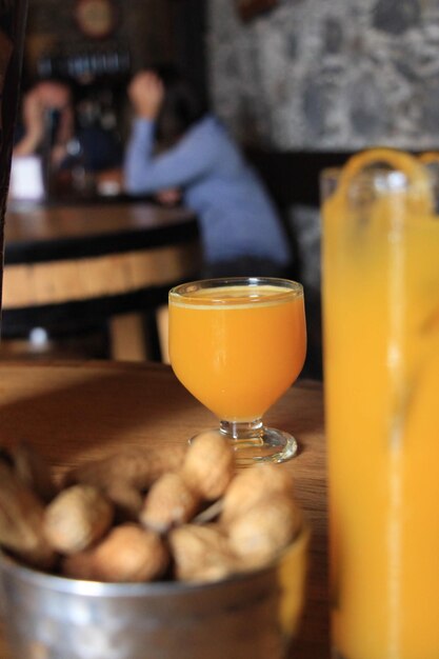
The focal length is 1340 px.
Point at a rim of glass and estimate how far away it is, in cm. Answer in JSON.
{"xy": [236, 281], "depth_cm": 80.1}
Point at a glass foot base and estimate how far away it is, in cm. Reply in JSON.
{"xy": [261, 446], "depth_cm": 76.0}
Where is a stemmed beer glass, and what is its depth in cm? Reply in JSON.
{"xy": [239, 355], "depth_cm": 74.6}
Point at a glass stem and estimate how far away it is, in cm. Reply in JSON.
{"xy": [243, 432], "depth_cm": 77.8}
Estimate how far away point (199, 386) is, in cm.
76.4
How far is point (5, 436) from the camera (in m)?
0.802
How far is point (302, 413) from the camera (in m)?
0.836
